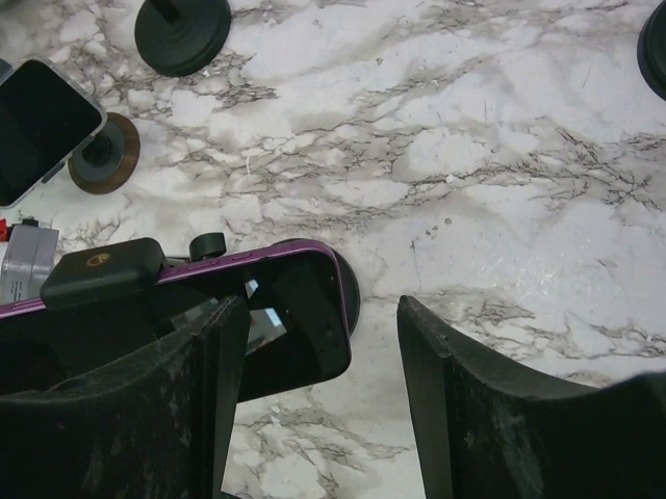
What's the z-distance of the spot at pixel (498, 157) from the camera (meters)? 0.34 m
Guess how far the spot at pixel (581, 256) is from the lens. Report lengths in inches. 12 in
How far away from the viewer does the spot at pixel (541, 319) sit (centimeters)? 32 cm
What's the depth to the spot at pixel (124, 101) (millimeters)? 456 mm
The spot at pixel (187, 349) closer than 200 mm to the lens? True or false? true
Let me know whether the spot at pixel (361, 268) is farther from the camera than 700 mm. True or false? false
